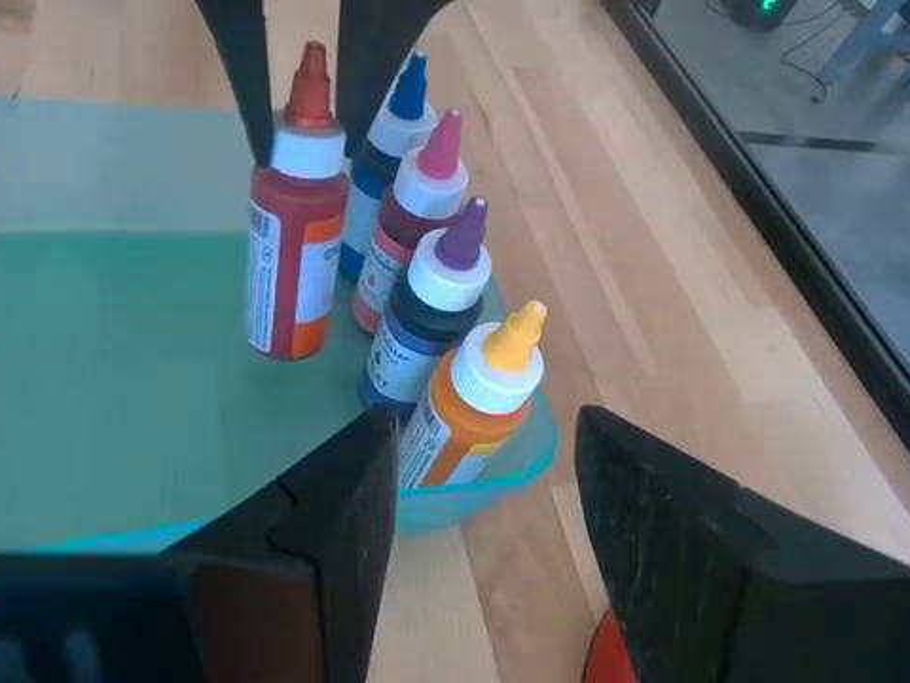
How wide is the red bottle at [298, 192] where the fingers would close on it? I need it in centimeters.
Around 3.3 centimeters.
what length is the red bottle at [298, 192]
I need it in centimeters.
Around 11.9 centimeters.
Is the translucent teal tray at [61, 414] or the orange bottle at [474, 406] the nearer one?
The orange bottle.
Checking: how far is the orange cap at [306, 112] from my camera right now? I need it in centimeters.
Around 20.3 centimeters.
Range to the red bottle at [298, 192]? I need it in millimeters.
Around 211 millimeters.
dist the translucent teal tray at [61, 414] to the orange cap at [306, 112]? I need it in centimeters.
Around 15.3 centimeters.
